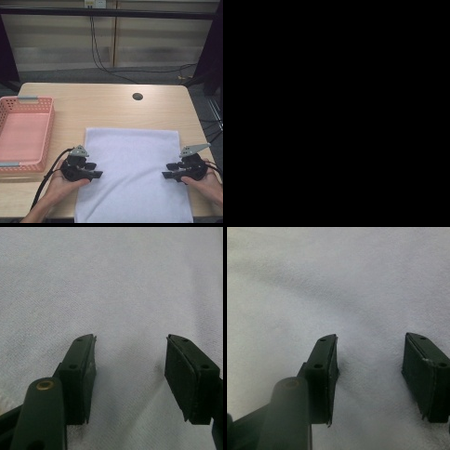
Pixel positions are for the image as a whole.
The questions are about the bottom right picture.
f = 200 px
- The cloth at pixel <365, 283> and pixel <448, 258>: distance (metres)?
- 0.067 m
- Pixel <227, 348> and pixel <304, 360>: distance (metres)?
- 0.076 m
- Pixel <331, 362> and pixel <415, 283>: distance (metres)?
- 0.105 m
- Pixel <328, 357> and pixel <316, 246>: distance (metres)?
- 0.140 m
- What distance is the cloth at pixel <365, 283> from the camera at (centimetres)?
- 16.0 cm
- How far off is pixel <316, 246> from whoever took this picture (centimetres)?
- 18.7 cm
